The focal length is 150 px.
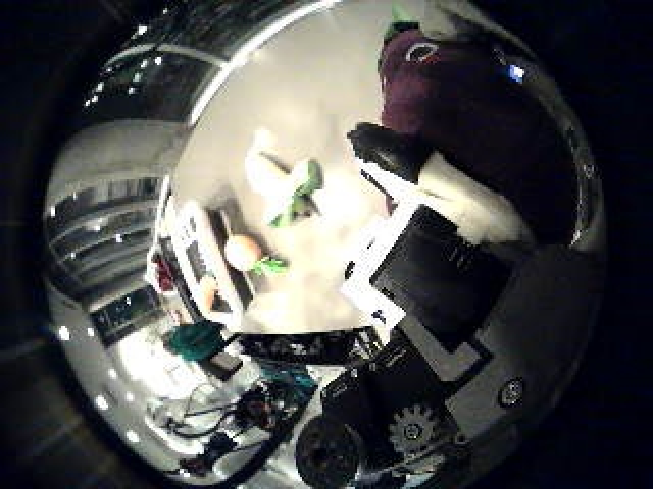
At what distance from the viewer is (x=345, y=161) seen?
0.28 meters

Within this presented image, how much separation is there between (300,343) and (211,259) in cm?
39.3

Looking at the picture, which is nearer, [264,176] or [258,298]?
[264,176]

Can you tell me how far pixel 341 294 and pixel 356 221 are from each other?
17.5 cm

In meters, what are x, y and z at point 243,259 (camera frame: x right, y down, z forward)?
(-0.199, 0.045, 0.350)

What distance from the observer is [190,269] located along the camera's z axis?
0.48m

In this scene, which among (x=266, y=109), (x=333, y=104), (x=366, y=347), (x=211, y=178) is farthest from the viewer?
(x=366, y=347)

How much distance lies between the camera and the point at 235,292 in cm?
37.0

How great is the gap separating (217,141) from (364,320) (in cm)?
71.7

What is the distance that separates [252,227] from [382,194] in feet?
1.15

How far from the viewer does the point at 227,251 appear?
1.164ft

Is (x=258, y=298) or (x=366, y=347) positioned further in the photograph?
(x=366, y=347)

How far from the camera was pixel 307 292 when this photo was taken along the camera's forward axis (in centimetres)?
39.0

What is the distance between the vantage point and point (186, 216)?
1.192ft

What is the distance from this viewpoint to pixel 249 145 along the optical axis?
354 millimetres

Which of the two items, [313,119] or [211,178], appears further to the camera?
[211,178]

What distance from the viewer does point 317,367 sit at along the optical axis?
0.36 meters

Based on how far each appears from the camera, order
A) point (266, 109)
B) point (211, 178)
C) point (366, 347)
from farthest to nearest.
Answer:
1. point (366, 347)
2. point (211, 178)
3. point (266, 109)

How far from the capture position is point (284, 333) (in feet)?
1.57

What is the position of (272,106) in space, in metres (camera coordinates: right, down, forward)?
(-0.135, -0.348, 0.302)

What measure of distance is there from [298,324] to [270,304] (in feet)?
0.38

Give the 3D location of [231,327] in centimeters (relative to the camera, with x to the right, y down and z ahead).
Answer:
(-49.0, 45.2, 66.6)

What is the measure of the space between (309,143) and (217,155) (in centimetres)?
36.1
